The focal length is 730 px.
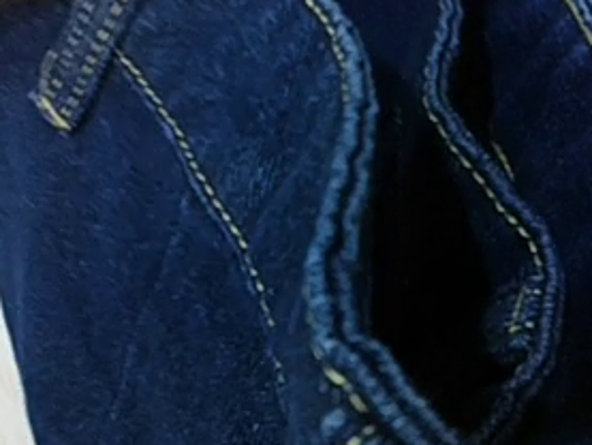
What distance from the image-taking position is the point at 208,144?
0.444 ft

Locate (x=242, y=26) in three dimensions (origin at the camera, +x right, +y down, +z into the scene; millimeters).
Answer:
(-10, -34, 126)

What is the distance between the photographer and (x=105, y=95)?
153 mm

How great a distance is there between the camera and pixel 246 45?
0.411 ft

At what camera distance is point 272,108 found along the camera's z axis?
0.122 meters

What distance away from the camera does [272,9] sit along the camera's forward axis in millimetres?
121

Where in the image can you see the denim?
(567,212)

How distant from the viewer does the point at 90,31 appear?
5.81 inches

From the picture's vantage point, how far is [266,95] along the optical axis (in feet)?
0.404

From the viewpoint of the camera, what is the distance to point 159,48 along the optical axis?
0.456 ft
